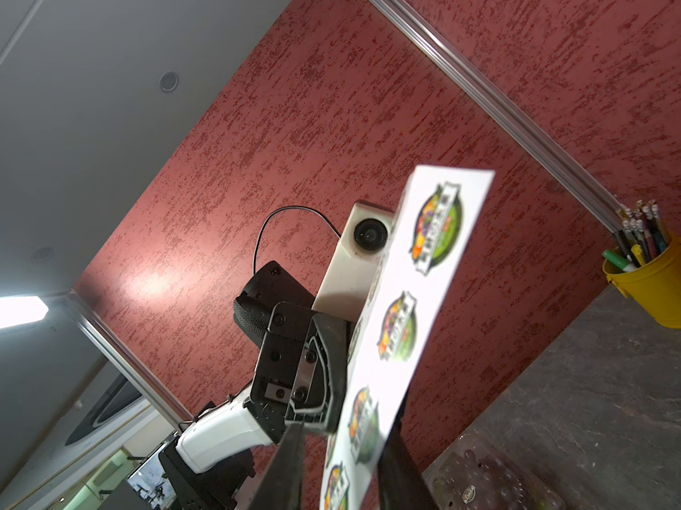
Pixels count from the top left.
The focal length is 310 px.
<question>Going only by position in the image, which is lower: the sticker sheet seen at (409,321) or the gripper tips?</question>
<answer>In the image, the gripper tips appear lower than the sticker sheet seen at (409,321).</answer>
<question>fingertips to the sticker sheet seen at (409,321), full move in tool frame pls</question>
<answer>Travel 0.7 inches to the right, 1.7 inches up and 0.0 inches back.</answer>
